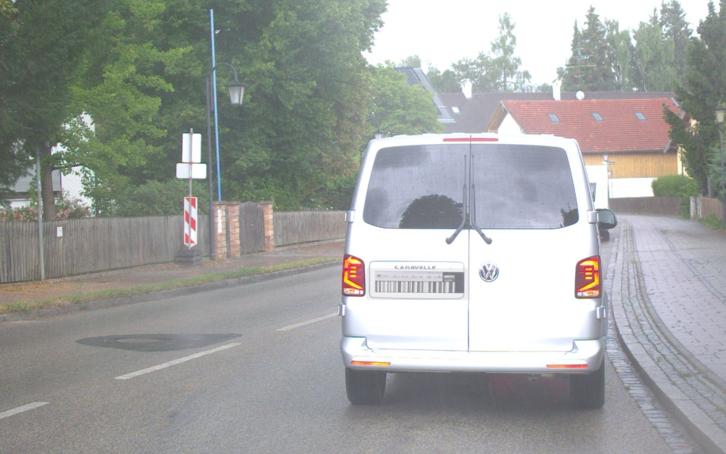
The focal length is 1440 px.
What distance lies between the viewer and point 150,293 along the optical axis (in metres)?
21.1

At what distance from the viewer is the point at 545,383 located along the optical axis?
9481mm

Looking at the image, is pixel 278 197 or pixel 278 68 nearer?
pixel 278 68

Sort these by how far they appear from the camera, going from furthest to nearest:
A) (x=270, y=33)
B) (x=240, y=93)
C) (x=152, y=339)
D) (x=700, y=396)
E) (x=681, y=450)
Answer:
(x=270, y=33) > (x=240, y=93) > (x=152, y=339) > (x=700, y=396) > (x=681, y=450)

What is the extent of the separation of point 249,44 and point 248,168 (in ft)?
14.6

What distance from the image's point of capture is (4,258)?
22.8m

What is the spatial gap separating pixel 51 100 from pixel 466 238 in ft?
47.4

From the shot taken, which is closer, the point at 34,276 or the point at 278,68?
the point at 34,276

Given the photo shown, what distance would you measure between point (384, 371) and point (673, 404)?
2.48m

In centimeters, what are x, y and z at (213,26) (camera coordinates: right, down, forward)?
(-409, -545, 3967)

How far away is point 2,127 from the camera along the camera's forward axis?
22042 millimetres

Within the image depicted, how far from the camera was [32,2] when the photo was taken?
22166 mm

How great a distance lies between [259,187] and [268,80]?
3.25 m

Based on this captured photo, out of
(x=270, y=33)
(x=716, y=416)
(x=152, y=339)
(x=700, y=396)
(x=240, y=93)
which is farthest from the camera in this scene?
(x=270, y=33)

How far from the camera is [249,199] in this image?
40.0 m

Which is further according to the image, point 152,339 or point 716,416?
point 152,339

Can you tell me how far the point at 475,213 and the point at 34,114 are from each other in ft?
47.9

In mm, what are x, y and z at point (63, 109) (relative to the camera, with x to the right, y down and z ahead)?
(-4739, -1843, 22876)

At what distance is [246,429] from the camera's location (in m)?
9.66

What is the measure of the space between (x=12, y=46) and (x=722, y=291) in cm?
1112

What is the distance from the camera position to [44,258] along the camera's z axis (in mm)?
24069

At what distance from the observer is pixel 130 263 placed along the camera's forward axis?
2796cm

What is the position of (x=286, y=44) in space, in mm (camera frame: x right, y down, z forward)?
(-2080, -4974, 39532)
